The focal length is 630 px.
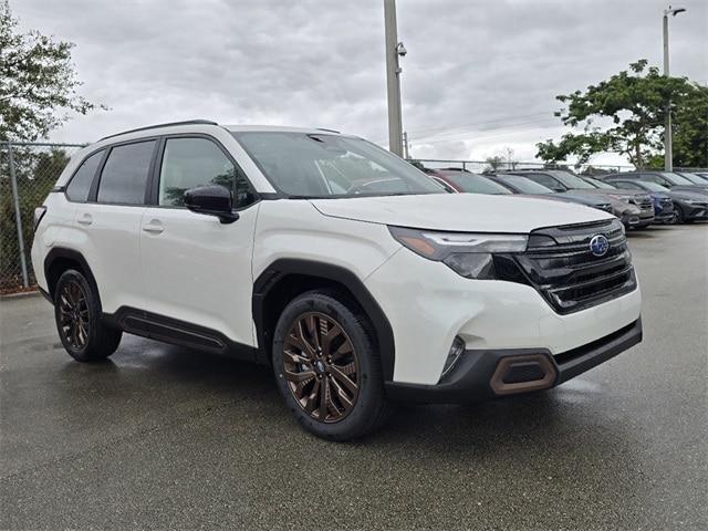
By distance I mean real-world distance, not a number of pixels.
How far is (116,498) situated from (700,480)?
2.66 m

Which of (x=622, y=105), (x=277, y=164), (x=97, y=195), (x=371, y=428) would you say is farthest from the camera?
(x=622, y=105)

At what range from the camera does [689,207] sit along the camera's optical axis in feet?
57.7

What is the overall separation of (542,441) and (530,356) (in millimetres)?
742

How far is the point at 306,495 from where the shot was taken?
285cm

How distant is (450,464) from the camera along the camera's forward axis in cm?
312

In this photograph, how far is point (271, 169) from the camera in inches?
147

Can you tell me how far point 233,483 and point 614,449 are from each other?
6.30 feet

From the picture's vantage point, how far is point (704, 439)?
3.28 meters

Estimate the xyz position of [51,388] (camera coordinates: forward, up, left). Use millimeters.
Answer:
(4555, -897, 2200)

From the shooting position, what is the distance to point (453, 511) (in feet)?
8.76

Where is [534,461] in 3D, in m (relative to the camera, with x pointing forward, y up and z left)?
(3.11, -0.97, -0.90)

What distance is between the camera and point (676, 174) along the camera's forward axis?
22.5 m

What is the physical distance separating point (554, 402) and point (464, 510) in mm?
1465

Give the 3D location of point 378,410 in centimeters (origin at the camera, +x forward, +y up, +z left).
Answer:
(316, -73, -13)

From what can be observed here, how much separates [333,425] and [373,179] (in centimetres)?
164

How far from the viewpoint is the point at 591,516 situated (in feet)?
8.54

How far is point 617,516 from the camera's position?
2.59 m

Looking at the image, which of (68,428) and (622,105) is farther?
(622,105)

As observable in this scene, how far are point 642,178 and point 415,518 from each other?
2102cm

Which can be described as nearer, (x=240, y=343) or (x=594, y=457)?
(x=594, y=457)

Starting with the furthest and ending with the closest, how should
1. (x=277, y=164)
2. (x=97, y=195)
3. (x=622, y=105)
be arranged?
(x=622, y=105), (x=97, y=195), (x=277, y=164)

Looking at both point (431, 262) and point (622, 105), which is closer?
point (431, 262)
